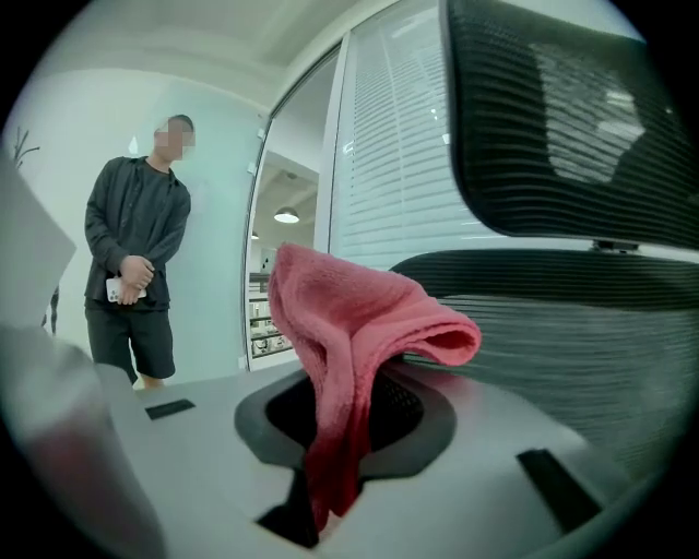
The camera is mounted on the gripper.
| the cloth @ (350, 326) depth value | 8.4cm |
| distance camera to the spot at (486, 217) | 6.1cm |
| spatial distance the spot at (213, 351) to the cloth @ (350, 326) | 127.2cm |
| line length the spot at (343, 375) to the spot at (212, 176) | 136.2cm |
| Euclidean distance the spot at (486, 217) to the spot at (395, 191) | 24.5cm |
| camera depth of the spot at (343, 375) | 6.7cm |
